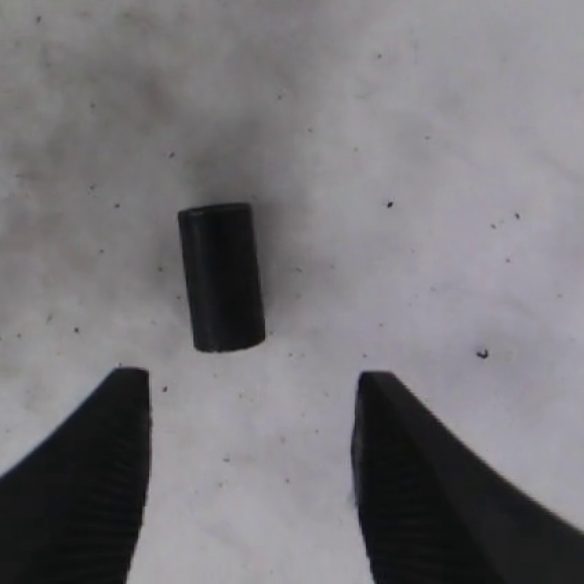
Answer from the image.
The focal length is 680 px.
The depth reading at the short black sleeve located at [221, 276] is 0.15 meters.
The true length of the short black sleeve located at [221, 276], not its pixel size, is 0.03 meters.
